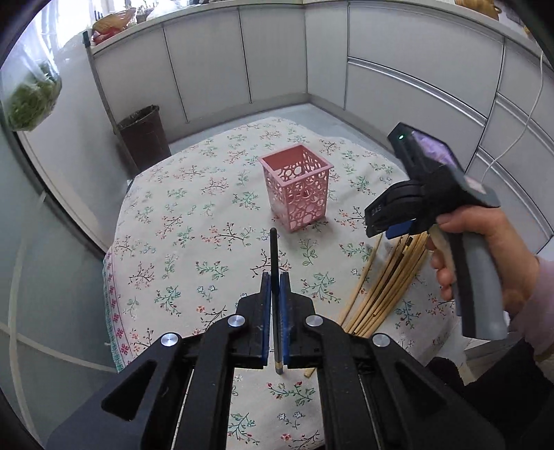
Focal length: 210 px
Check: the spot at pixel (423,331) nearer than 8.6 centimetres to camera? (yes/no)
no
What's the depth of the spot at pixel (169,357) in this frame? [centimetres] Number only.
5.6
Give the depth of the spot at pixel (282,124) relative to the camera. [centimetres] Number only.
54.9
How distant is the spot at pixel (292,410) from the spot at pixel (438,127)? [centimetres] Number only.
92.0
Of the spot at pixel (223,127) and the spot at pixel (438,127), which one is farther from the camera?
spot at pixel (223,127)
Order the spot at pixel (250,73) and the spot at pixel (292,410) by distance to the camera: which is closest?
spot at pixel (292,410)
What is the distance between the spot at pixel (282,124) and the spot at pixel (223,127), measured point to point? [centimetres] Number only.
75.9
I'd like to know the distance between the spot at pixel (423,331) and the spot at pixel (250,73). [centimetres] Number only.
135.8
